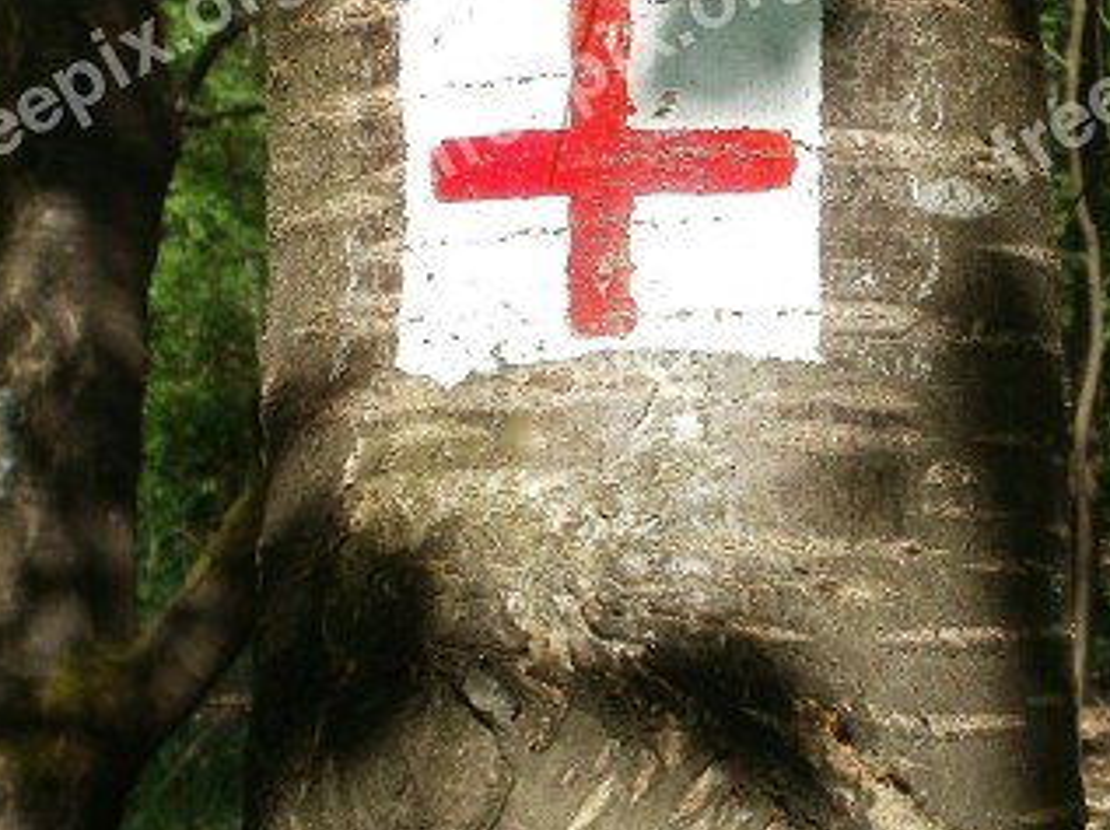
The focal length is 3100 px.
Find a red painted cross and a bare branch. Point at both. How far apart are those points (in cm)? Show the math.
Red painted cross: pixel (607, 166), depth ≈ 78.2 cm
Bare branch: pixel (197, 628), depth ≈ 156.2 cm
Difference in the image plane ≈ 32.5 cm
Depth difference = 156.2 - 78.2 = 78.0 cm
Distance = √(difference in the image plane² + depth difference²) = √(32.5² + 78.0²) = 84.5 cm
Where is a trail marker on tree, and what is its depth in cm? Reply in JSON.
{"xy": [607, 166], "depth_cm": 78.2}
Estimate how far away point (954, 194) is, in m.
0.796
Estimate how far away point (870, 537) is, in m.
0.772
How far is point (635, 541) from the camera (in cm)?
76.2
